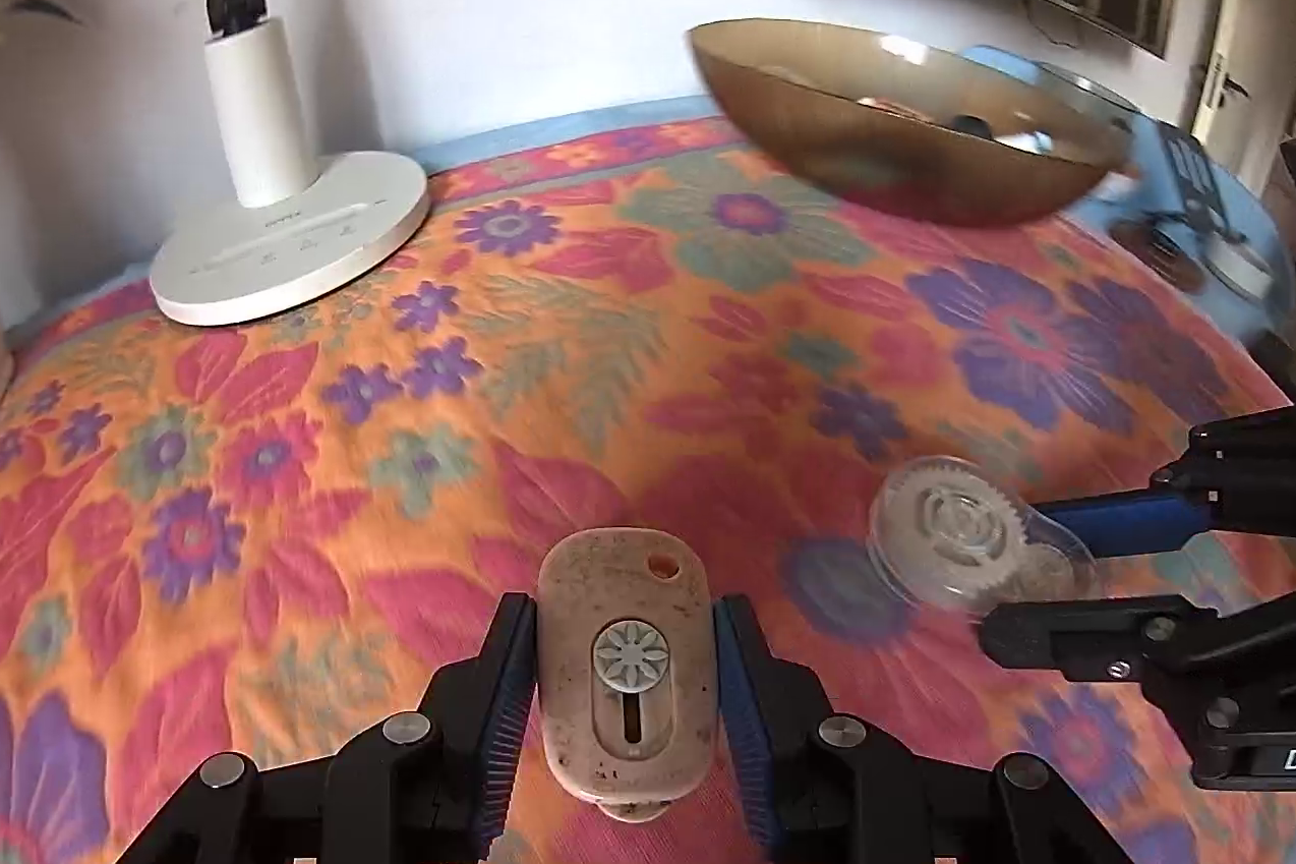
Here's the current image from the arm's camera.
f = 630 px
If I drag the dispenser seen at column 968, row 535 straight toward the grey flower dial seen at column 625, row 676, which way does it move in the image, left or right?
left
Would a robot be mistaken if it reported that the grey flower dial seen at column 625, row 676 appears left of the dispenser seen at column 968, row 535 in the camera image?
no
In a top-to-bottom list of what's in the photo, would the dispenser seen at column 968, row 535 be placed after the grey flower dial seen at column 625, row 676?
no
